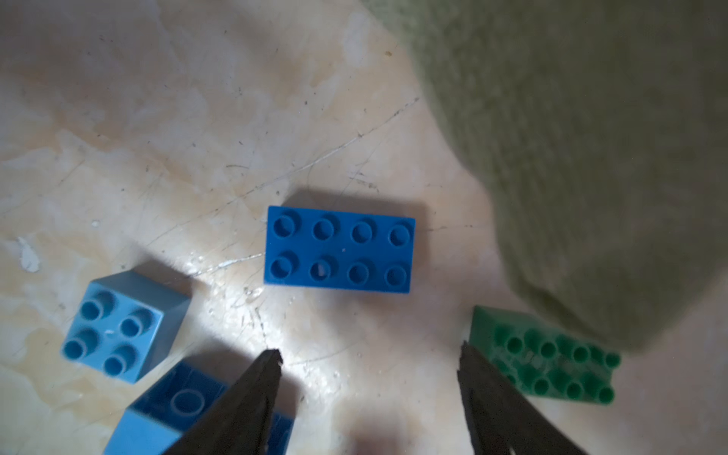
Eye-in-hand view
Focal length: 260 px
Along the camera's viewing axis, the green brick near [543, 355] is 5 inches out.
The distance from the camera to the long dark blue brick near [338, 250] is 4 inches.
